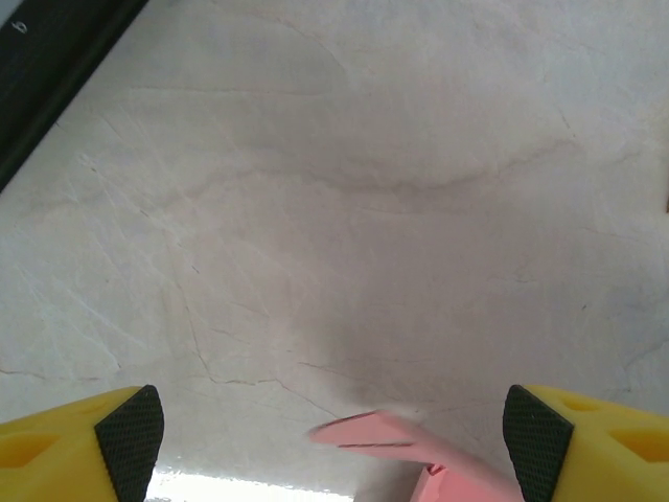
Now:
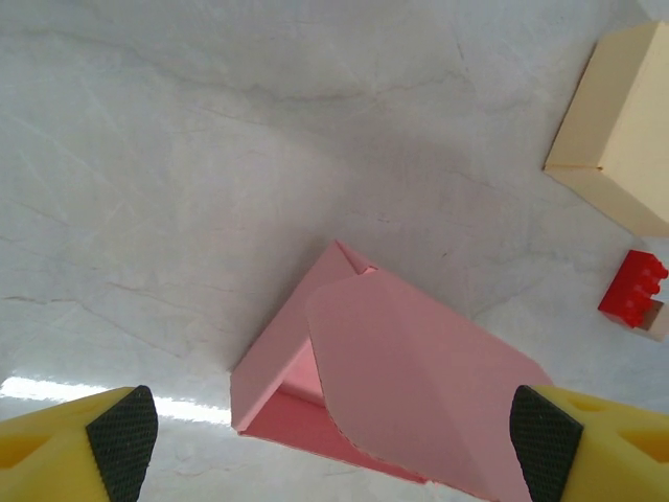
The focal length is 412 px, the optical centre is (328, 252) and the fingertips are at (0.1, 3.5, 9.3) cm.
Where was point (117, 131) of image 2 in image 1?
[301, 236]
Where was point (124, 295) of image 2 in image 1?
[313, 372]
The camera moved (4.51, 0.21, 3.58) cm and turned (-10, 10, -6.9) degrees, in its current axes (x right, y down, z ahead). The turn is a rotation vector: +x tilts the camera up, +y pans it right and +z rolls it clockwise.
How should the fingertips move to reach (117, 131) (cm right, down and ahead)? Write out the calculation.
Same point in image 1: (301, 236)
Lens distortion: small
With the camera's turn undone = (301, 236) rotated by (10, -10, 6.9) degrees = (232, 153)
Disparity in x = 232 − 117 = 115 px
Pixels from centre = 232 − 328 = -96 px
Depth = (focal length × move right − pixels from centre × move ahead) / disparity = (412 × 4.51 − (-96) × 3.58) / 115 = (1858.12 − (-343.68)) / 115 = 2201.8 / 115 = 19.1 cm
Right of the camera = (x − centre x) × depth / focal length = (117 − 328) × 19.1 / 412 = -9.8 cm
Down from the camera = (y − centre y) × depth / focal length = (131 − 252) × 19.1 / 412 = -5.6 cm
Offset = (right, down, depth) − fingertips = (-9.8, -5.6, 19.1) − (0.1, 3.5, 9.3) = (-9.9, -9.1, 9.8) cm
Would closing now pinch that exact spot? no
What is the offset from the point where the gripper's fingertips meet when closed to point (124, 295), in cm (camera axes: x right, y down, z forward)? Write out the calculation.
Same point in image 1: (313, 372)
Lens distortion: small
With the camera's turn undone = (313, 372) rotated by (10, -10, 6.9) degrees = (232, 292)
Disparity in x = 232 − 124 = 108 px
Pixels from centre = 232 − 328 = -96 px
Depth = (focal length × move right − pixels from centre × move ahead) / disparity = (412 × 4.51 − (-96) × 3.58) / 108 = (1858.12 − (-343.68)) / 108 = 2201.8 / 108 = 20.4 cm
Right of the camera = (x − centre x) × depth / focal length = (124 − 328) × 20.4 / 412 = -10.1 cm
Down from the camera = (y − centre y) × depth / focal length = (295 − 252) × 20.4 / 412 = 2.1 cm
Offset = (right, down, depth) − fingertips = (-10.1, 2.1, 20.4) − (0.1, 3.5, 9.3) = (-10.2, -1.4, 11.1) cm
Would closing now pinch that exact spot? no
